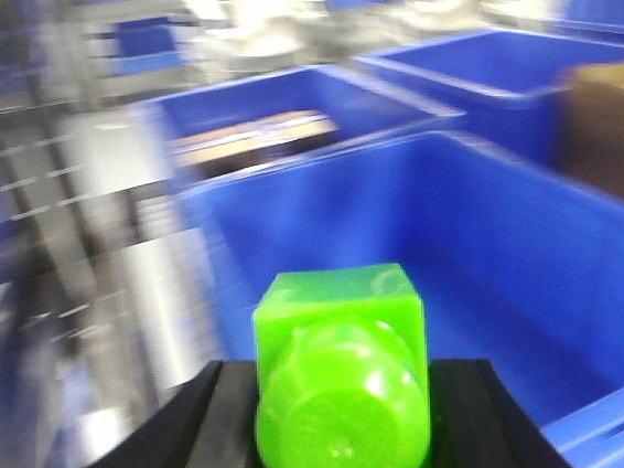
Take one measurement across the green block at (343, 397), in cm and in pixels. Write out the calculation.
True size: about 2.9 cm
Opposite edges: (260, 399), (429, 395)
Size in the image = sqrt((429 - 260)^2 + (399 - 395)^2) = 169 px
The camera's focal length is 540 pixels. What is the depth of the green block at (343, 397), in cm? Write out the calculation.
Depth = focal length * true size / size in the image = 540 * 2.9 / 169 = 9.3 cm
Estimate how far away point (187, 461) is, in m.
0.09
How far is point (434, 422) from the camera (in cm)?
9.8
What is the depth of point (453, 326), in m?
0.58
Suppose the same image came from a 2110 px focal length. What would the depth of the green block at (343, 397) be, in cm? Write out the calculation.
Depth = focal length * true size / size in the image = 2110 * 2.9 / 169 = 36.2 cm
